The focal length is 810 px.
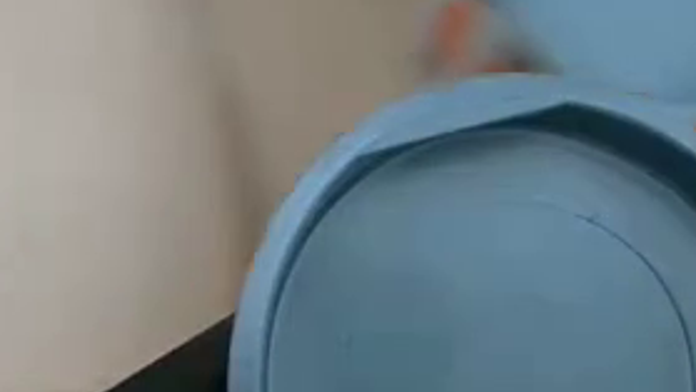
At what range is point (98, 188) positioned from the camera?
0.691ft

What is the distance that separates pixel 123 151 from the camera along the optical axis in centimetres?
21.2

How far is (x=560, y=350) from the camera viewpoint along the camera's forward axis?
0.091 m

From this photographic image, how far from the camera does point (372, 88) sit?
0.580 ft

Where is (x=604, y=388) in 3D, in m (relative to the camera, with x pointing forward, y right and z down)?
(0.090, 0.029, 0.022)

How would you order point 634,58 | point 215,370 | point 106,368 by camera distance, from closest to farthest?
1. point 215,370
2. point 634,58
3. point 106,368

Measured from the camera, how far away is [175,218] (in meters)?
0.212

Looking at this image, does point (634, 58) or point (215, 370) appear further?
point (634, 58)

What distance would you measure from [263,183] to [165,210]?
0.082ft

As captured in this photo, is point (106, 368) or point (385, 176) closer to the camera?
point (385, 176)

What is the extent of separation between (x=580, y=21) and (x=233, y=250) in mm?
116

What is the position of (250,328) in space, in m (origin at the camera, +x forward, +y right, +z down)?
(0.083, -0.009, 0.013)

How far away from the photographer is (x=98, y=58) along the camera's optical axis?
0.213m

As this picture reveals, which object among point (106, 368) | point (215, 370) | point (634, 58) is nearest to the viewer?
point (215, 370)

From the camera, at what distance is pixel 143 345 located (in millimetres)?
208

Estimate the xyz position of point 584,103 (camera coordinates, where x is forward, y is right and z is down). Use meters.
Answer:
(0.088, 0.027, -0.010)

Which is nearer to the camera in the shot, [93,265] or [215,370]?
[215,370]

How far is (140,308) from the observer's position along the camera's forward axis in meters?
0.209

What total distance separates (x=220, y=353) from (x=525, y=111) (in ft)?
0.139

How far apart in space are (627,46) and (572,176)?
4.3 cm

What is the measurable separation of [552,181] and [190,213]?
135 mm

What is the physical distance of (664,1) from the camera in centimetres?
12.7

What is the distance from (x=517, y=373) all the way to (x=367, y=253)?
22 mm
